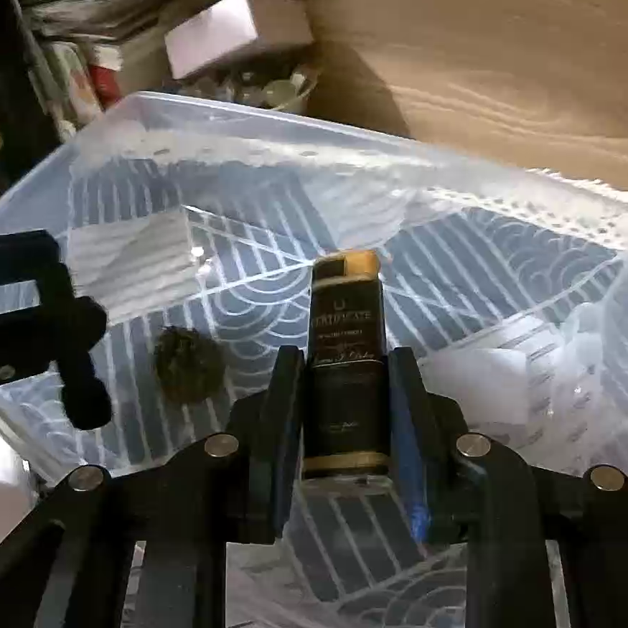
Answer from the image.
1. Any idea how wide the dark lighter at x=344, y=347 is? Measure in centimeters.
2.1 cm
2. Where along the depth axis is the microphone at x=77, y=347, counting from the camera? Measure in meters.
0.120 m
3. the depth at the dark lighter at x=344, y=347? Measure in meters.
0.118 m
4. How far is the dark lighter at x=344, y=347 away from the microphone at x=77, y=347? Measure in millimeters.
85 mm
